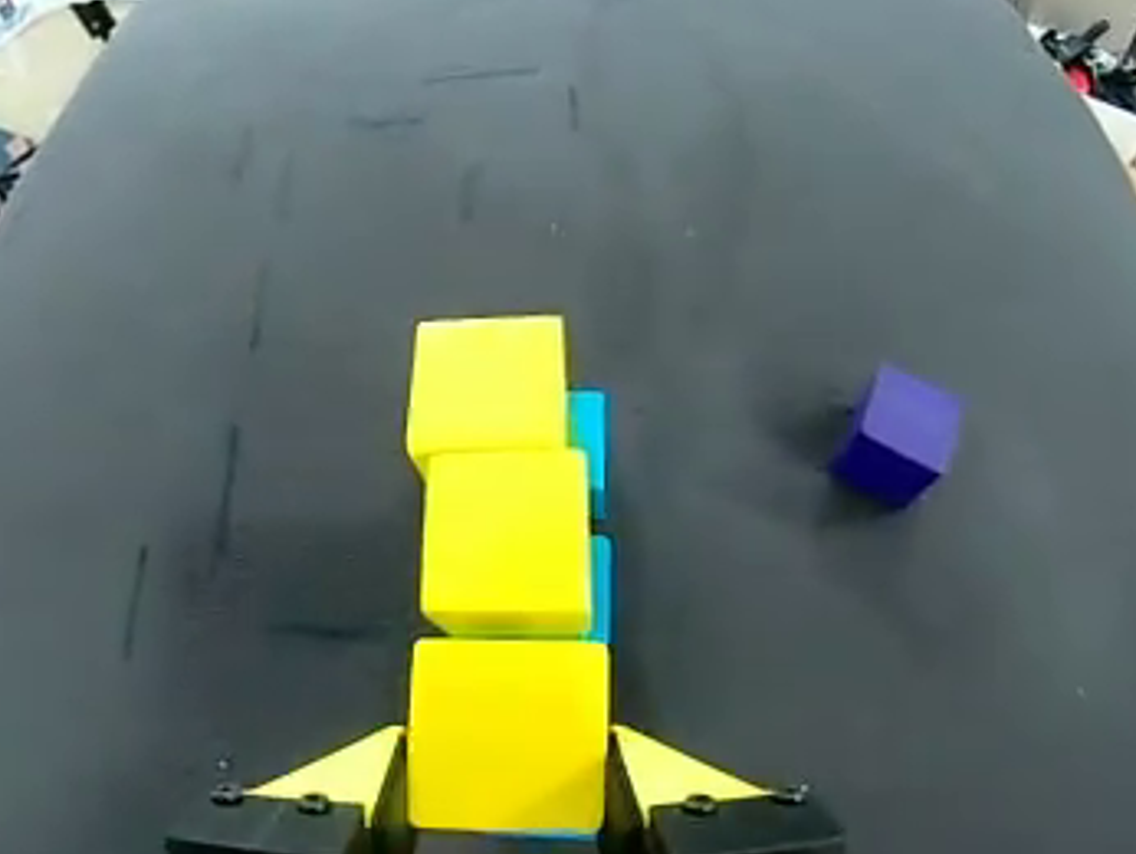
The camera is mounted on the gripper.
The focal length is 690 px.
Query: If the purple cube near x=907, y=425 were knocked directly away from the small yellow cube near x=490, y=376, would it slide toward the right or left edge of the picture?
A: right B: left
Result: A
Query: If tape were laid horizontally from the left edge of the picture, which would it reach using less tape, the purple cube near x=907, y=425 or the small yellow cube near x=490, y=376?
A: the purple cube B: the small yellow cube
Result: B
